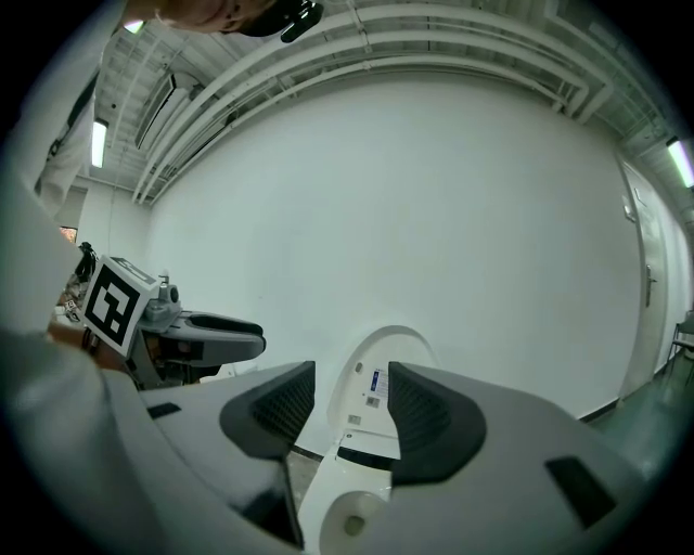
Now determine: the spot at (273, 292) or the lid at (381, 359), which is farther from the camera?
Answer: Looks like the spot at (273, 292).
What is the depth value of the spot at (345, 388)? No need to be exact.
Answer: 0.57 m.
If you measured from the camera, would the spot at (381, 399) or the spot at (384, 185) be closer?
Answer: That would be the spot at (381, 399).
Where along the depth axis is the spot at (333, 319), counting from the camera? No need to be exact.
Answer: Its depth is about 0.70 m.
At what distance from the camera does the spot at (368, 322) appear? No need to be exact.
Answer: Roughly 0.66 m from the viewpoint.
